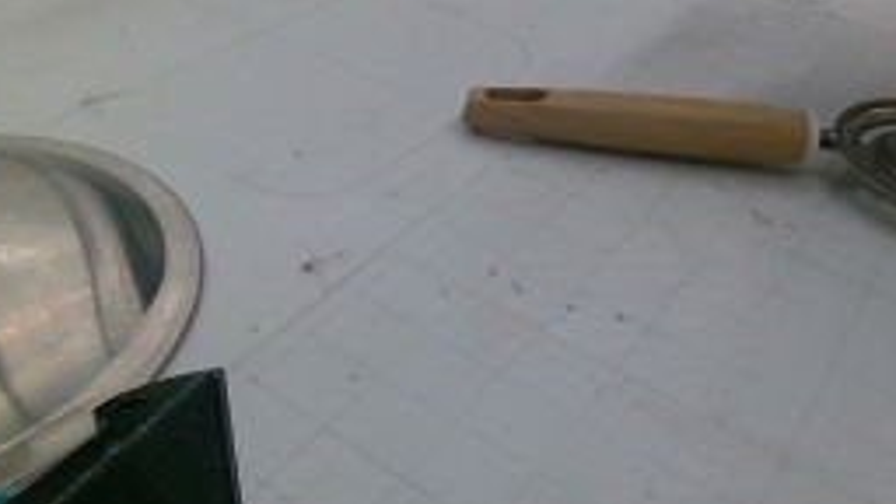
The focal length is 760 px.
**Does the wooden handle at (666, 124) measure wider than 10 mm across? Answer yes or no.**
yes

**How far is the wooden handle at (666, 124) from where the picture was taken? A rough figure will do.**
27 cm

